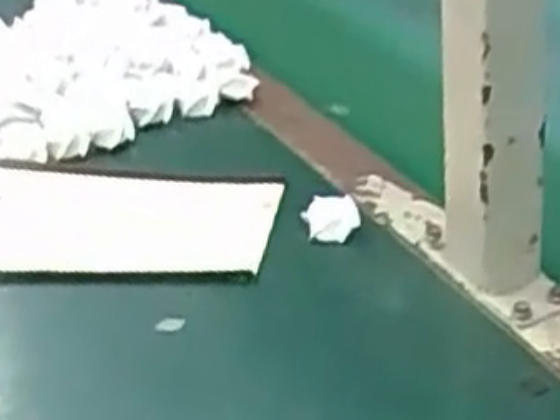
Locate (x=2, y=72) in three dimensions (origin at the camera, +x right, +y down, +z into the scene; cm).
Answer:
(-22.2, -11.0, 97.8)

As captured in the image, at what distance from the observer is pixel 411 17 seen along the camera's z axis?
3.363ft

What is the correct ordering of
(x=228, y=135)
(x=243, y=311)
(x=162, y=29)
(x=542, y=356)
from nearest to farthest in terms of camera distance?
(x=542, y=356), (x=243, y=311), (x=228, y=135), (x=162, y=29)

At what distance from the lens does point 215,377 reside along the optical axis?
24.69 inches

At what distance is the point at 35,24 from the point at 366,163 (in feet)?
1.298

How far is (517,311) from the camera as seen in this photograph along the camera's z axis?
2.032 feet

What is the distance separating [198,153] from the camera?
33.69 inches

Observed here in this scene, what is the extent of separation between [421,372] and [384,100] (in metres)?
0.600

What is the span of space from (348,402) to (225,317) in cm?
11.1

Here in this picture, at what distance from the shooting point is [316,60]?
122.5cm

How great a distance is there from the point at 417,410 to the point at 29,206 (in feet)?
1.153

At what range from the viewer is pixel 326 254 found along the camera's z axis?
0.713 meters

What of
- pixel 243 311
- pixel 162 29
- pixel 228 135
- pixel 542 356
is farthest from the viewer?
pixel 162 29

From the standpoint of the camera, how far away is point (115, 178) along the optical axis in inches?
32.04

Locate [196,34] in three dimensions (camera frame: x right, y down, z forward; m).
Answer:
(-0.068, -0.146, 1.002)

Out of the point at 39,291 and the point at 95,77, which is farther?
the point at 95,77

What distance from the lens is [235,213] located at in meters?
0.779

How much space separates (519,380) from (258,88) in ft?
1.365

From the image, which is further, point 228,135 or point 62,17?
point 62,17

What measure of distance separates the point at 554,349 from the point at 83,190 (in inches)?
14.13

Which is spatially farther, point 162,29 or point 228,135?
point 162,29

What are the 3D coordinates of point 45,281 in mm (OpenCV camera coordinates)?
(-140, 44, 718)

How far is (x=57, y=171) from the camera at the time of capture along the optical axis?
821 mm
